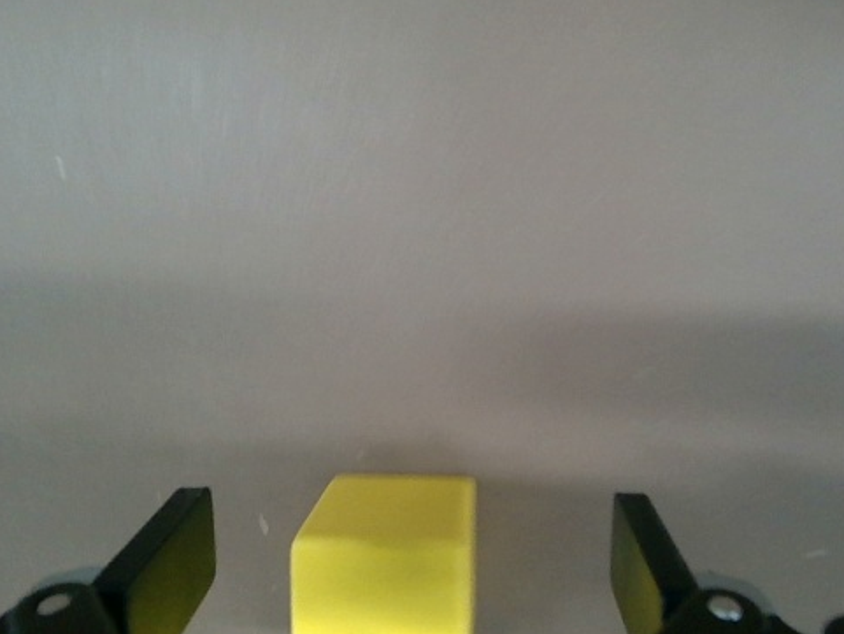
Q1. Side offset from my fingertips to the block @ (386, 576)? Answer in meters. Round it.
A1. 0.01 to the left

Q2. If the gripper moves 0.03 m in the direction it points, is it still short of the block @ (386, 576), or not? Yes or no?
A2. no

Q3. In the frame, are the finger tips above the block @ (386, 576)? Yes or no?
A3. yes

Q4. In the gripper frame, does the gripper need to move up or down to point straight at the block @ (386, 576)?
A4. down

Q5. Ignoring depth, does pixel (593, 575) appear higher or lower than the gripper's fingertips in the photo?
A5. lower

